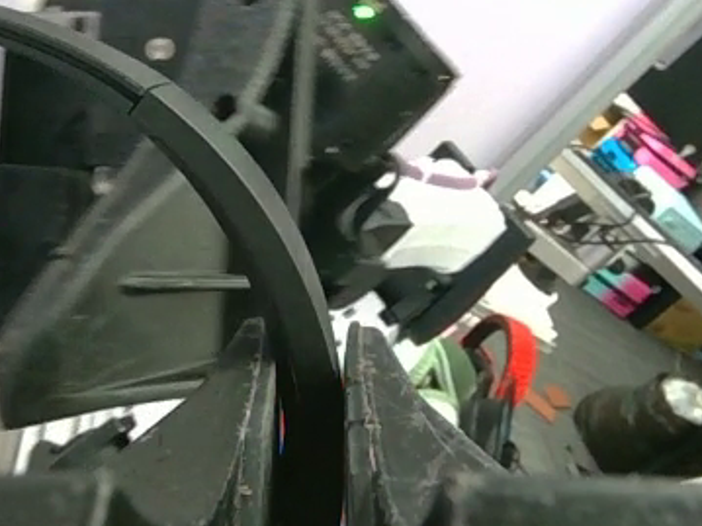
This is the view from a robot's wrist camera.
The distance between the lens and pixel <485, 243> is 0.578 m.
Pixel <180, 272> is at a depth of 0.180 m.
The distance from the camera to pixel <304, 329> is 0.120 m.
